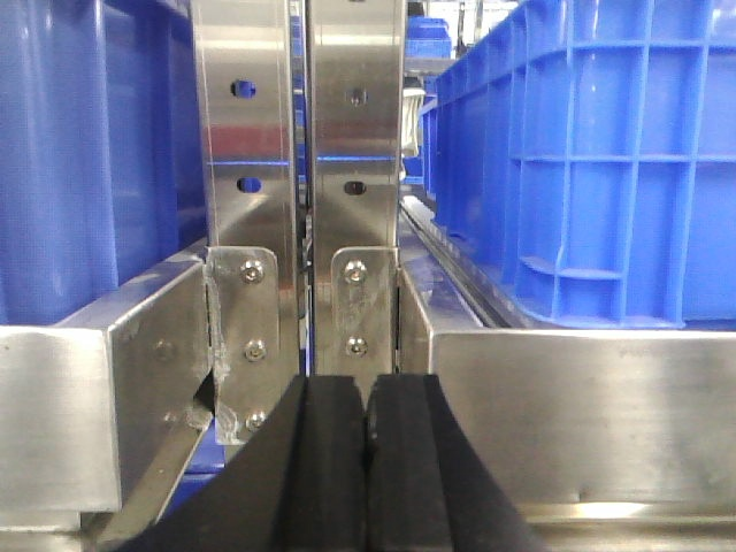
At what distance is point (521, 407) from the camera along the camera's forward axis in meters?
0.221

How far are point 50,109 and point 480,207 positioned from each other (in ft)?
0.983

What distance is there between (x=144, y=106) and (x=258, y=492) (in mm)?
307

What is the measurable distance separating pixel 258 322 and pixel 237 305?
1.6 centimetres

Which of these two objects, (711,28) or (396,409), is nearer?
(396,409)

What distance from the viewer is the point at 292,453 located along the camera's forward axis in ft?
0.284

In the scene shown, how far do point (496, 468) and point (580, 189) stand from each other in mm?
125

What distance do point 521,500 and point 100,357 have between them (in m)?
0.173

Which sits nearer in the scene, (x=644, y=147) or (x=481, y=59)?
(x=644, y=147)

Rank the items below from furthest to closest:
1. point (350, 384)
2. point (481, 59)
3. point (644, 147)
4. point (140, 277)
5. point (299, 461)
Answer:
point (481, 59) > point (140, 277) > point (644, 147) > point (350, 384) > point (299, 461)

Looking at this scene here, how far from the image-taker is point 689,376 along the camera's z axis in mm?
210

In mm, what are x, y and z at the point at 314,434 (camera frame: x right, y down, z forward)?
(-7, 31, 96)

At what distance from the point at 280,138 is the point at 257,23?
5.4cm

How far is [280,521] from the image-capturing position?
71 mm

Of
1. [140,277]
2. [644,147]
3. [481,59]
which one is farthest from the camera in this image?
[481,59]

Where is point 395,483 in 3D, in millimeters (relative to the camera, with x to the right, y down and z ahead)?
(6, 32, 78)

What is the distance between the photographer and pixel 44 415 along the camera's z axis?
0.677 ft

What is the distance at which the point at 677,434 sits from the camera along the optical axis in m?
0.215

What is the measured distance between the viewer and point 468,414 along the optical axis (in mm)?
228

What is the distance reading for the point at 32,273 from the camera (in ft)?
0.823

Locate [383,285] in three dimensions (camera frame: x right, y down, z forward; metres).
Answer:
(0.015, 0.018, 0.292)

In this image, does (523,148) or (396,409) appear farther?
(523,148)

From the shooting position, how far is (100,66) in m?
0.269
